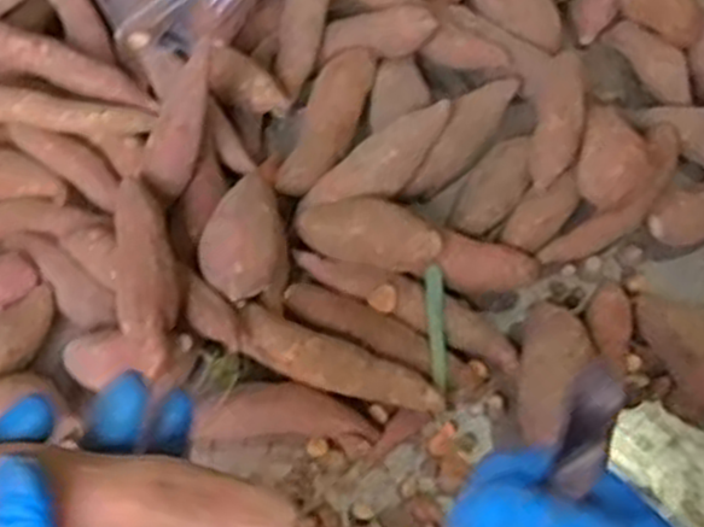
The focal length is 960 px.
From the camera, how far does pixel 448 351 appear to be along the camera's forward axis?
0.599 m

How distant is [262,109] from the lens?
64.1cm

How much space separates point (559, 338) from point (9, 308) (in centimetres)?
33.1

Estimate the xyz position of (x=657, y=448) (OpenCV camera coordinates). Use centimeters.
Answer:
(17.8, 10.9, 59.4)

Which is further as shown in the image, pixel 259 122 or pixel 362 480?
pixel 259 122

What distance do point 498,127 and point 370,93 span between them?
0.302ft

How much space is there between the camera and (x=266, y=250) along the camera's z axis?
574 mm

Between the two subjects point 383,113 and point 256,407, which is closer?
point 256,407

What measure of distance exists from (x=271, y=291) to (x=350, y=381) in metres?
0.078

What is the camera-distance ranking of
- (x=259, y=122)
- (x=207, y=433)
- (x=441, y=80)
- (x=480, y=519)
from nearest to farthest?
(x=480, y=519), (x=207, y=433), (x=259, y=122), (x=441, y=80)

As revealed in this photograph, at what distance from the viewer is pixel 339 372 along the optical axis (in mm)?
564

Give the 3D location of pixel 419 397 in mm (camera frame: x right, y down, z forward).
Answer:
(37, 77, 558)

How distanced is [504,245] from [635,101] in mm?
185

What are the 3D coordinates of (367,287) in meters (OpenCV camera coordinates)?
(0.009, 0.015, 0.609)

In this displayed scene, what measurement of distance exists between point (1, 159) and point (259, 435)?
0.254 metres

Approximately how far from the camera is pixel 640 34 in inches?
28.74

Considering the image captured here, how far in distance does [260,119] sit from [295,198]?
0.073 meters

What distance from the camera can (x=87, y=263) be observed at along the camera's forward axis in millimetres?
587

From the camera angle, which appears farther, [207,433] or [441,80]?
[441,80]

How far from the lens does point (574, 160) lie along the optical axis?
64.7 cm

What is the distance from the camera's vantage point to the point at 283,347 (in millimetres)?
568

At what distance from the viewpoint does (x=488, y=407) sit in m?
0.594

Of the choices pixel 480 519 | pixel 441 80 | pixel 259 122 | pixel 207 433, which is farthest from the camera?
pixel 441 80
